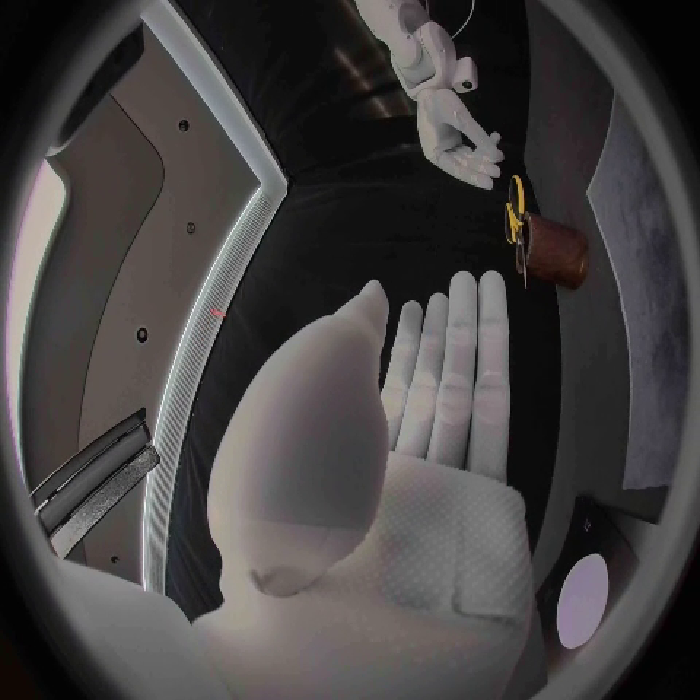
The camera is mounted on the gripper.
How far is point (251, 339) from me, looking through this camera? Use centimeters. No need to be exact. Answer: 109
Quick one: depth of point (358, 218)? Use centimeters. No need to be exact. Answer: 101
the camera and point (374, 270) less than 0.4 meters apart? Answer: nope
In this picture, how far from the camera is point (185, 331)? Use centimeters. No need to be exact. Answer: 113
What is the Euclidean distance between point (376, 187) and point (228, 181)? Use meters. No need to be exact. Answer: 1.08
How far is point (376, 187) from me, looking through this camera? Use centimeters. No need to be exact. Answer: 102
